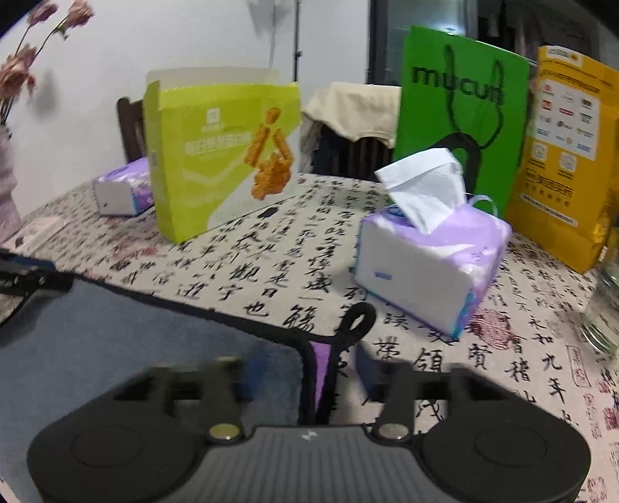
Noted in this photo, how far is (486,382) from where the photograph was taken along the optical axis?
0.238ft

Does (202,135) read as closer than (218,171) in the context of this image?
Yes

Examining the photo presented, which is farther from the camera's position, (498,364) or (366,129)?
(366,129)

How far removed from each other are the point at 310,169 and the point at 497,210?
102.2cm

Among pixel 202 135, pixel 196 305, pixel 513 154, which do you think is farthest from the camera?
pixel 513 154

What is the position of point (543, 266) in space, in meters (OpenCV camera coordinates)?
(0.306, -0.016, 0.289)

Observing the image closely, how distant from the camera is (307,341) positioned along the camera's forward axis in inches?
6.94

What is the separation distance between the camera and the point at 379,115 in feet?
3.391

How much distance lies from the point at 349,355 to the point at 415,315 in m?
0.064

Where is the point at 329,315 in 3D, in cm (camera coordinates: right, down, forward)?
(1.3, 2.8, 21.3)

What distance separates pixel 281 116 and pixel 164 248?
22.4 centimetres

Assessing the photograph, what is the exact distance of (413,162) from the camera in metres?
0.198

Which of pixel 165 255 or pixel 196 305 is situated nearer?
pixel 196 305

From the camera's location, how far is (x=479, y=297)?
0.599 feet

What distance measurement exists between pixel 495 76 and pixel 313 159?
1.031m

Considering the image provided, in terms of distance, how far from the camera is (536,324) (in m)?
0.201

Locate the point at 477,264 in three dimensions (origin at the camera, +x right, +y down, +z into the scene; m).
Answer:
(0.109, -0.009, 0.167)

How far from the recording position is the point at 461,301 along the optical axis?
0.173m

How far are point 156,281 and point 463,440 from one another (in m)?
0.265

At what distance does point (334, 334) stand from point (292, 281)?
0.073 meters

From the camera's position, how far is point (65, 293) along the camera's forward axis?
0.655ft

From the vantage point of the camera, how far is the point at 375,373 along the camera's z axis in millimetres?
92

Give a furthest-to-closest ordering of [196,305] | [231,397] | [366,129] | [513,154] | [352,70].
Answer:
1. [352,70]
2. [366,129]
3. [513,154]
4. [196,305]
5. [231,397]
